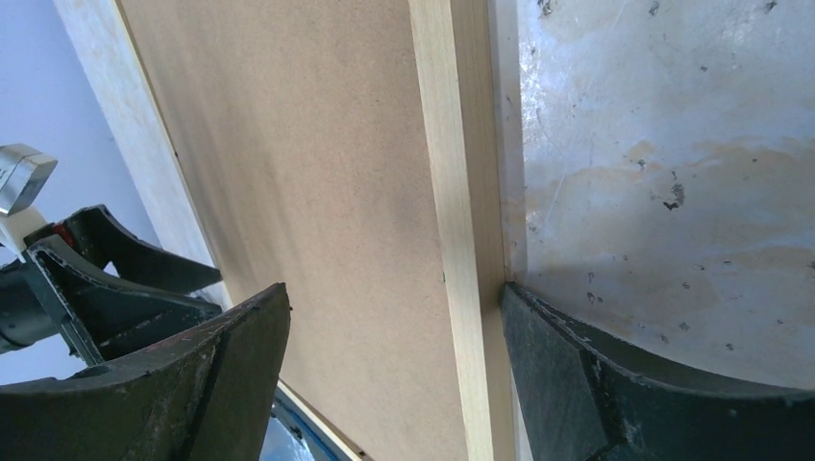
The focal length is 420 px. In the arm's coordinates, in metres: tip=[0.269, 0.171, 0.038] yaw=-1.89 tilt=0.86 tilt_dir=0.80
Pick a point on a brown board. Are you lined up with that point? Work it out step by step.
Brown board: pixel (284, 81)
Where the gripper would land if lowered straight down: (441, 264)
Gap right in the image ≈ -0.111 m
Gap up in the image ≈ 0.054 m
Image right, in the arm's axes = (cos(yaw), sin(yaw)) = (cos(-1.89), sin(-1.89)) = (-0.314, -0.949)
Image up, in the arm's axes = (-sin(yaw), cos(yaw)) = (0.949, -0.314)
Move = gap right * image right + gap up * image up = -0.111 * (-0.314, -0.949) + 0.054 * (0.949, -0.314) = (0.086, 0.088) m
New position = tip + move = (0.269, 0.171) + (0.086, 0.088) = (0.355, 0.259) m
Length of the move = sqrt(0.086^2 + 0.088^2) = 0.123 m
Lined up (within 0.02 m)? 0.123 >= 0.02, so no
